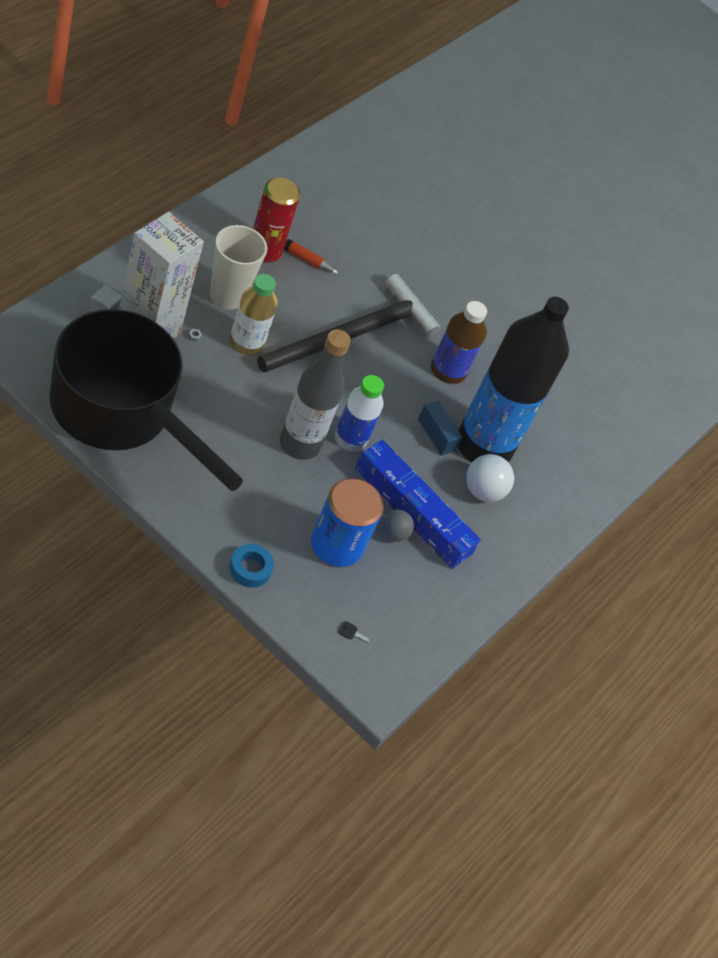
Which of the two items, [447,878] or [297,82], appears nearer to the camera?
[447,878]

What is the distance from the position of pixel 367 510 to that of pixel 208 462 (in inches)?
8.46

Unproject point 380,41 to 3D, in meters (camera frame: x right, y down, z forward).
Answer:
(0.049, -1.016, 3.887)

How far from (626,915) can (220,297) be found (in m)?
1.23

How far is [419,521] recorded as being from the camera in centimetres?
228.1

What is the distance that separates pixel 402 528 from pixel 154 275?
1.555 feet

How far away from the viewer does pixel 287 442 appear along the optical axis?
2305 mm

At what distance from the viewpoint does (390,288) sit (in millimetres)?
2528

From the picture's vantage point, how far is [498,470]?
7.588 feet

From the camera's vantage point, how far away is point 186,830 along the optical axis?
2667 mm

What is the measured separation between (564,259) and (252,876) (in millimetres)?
1099

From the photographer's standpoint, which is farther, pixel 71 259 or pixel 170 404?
pixel 71 259

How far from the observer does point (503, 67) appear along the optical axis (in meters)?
2.91

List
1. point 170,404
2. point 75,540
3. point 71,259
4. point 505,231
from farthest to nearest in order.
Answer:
point 71,259, point 75,540, point 505,231, point 170,404

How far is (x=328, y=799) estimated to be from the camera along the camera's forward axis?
9.052ft

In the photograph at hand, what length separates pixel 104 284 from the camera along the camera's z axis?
2.37 m

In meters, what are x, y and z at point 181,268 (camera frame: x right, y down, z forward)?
(-0.238, -0.283, 2.242)
